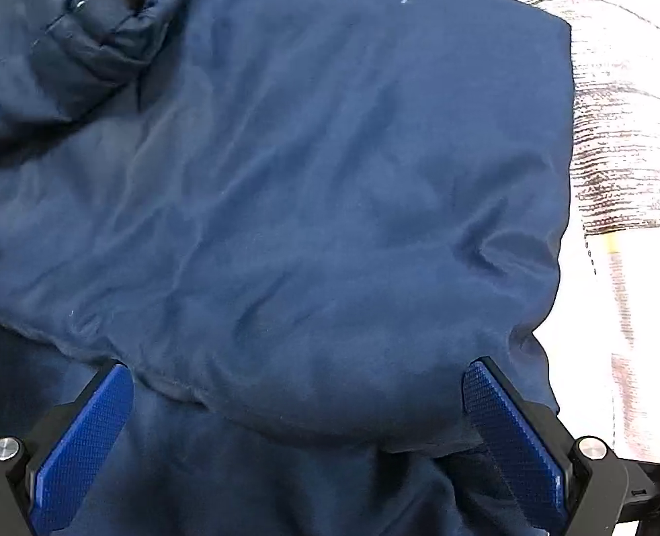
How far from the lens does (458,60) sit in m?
0.177

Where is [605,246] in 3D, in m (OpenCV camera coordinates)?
(0.162, -0.010, 0.202)

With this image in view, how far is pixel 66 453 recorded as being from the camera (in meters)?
0.067

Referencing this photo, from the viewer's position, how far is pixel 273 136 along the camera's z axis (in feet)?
0.541

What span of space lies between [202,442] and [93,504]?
2.63 inches

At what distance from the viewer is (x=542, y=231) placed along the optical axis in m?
0.164

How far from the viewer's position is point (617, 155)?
0.190m

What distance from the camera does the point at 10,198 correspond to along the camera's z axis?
148 millimetres

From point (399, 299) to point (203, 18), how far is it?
0.536ft

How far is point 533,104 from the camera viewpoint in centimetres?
17.7

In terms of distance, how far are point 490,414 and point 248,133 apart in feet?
0.457

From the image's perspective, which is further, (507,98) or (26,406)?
(507,98)

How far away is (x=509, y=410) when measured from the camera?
0.288 ft

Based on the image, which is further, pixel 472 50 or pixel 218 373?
pixel 472 50

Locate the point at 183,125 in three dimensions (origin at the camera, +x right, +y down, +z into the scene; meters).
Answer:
(-0.063, -0.061, 0.162)

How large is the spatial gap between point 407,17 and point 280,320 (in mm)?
161

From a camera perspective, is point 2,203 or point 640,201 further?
point 640,201

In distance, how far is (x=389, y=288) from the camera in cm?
15.6

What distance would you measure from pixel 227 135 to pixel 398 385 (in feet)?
0.399

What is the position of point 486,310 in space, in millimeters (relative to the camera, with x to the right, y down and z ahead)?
(62, 17, 154)

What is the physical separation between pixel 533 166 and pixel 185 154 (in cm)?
15.6
